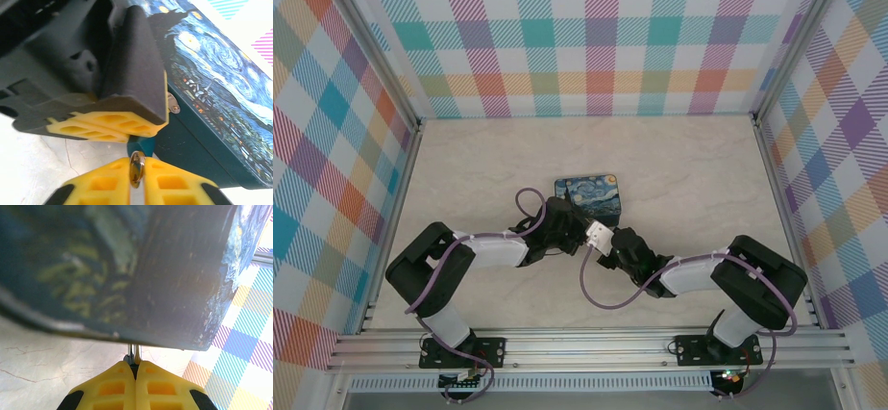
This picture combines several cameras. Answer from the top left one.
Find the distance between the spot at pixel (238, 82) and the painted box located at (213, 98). 4.5 centimetres
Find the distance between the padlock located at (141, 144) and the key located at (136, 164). 1.1 centimetres
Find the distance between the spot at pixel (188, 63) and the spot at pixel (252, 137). 7.1 centimetres
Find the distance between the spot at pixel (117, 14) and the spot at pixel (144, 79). 3.0 centimetres
